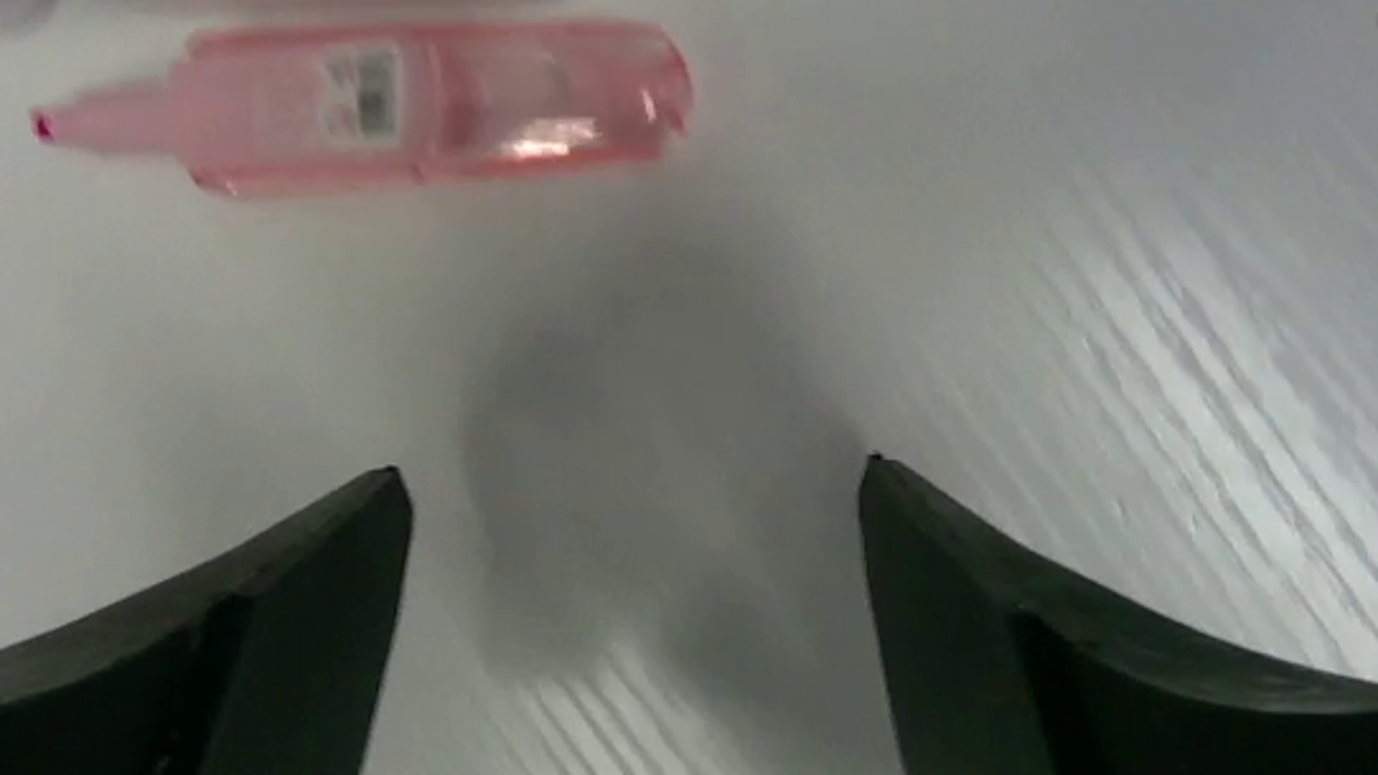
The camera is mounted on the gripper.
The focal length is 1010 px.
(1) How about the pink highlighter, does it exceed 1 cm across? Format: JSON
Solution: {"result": true}
